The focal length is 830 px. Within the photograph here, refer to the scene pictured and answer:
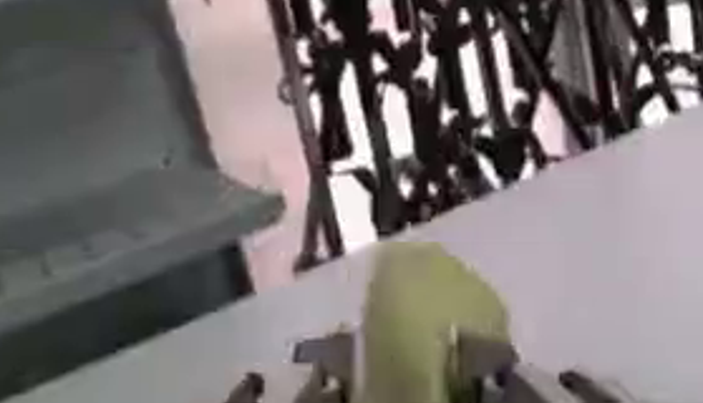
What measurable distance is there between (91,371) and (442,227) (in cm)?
28.9

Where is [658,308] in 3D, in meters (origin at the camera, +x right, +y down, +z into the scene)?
(0.177, 0.061, 0.482)

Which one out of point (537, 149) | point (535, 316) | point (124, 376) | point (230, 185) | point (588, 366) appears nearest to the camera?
point (588, 366)

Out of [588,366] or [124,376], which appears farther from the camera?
[124,376]

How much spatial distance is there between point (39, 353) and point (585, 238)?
3.203ft

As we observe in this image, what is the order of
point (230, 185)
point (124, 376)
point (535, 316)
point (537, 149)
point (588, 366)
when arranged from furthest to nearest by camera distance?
point (537, 149)
point (230, 185)
point (124, 376)
point (535, 316)
point (588, 366)

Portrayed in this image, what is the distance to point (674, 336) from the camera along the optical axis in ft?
1.485

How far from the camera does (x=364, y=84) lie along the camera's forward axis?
4.241 feet

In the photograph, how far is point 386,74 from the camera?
4.149ft

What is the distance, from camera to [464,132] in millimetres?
1379

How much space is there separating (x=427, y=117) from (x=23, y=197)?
64.0 cm

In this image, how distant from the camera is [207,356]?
22.12 inches

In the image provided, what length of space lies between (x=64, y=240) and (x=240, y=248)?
14.14 inches

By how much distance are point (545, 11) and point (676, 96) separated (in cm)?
30.7

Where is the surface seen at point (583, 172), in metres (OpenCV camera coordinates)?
(0.204, -0.026, 0.732)

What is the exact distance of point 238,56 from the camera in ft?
4.781

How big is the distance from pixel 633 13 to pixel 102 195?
3.666 ft

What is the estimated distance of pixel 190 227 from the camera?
1069 mm

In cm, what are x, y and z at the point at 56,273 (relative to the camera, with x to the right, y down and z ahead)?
(-35.8, 8.6, 101.4)

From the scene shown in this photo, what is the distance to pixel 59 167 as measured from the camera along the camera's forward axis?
1.318m

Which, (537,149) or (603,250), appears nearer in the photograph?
(603,250)

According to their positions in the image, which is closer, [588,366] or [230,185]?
[588,366]

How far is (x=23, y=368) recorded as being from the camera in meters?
1.291
